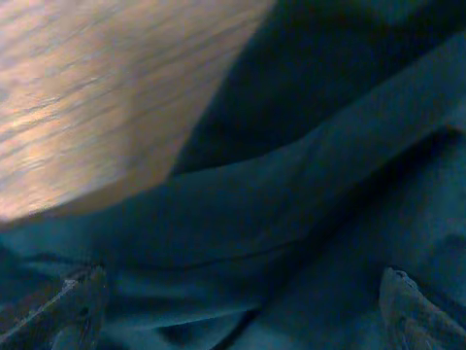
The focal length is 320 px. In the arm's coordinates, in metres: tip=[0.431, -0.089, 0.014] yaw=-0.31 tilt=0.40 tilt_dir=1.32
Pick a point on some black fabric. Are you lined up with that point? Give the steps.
Black fabric: pixel (325, 194)
Spot straight below the gripper: (244, 272)
Error right in the picture ≈ 0.028 m
Error up in the picture ≈ 0.028 m
Picture right, in the arm's axes = (cos(yaw), sin(yaw)) = (cos(-0.31), sin(-0.31)) = (0.952, -0.305)
Picture up, in the arm's axes = (-sin(yaw), cos(yaw)) = (0.305, 0.952)
Move = error right × picture right + error up × picture up = 0.028 × (0.952, -0.305) + 0.028 × (0.305, 0.952) = (0.035, 0.018) m
New position = tip + move = (0.431, -0.089) + (0.035, 0.018) = (0.466, -0.071) m
Distance to move = √(0.035² + 0.018²) = 0.039 m
Lined up (within 0.02 m)? 0.039 ≥ 0.02, so no
